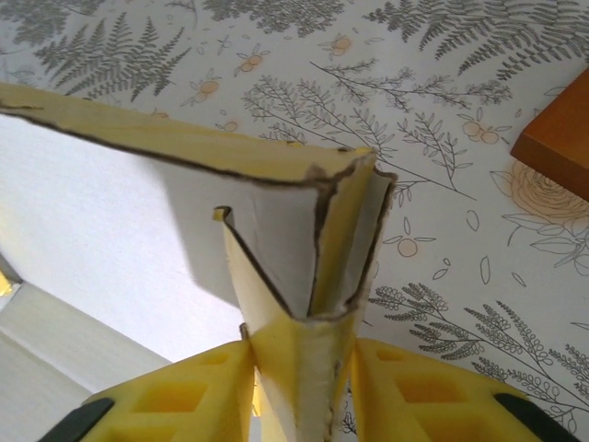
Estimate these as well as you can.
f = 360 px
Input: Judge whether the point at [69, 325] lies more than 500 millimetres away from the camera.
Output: Nope.
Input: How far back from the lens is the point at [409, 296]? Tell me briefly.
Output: I'd say 163 millimetres.
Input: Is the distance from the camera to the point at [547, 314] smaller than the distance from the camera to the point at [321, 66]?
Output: Yep.
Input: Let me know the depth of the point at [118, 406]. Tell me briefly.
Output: Around 61 millimetres.
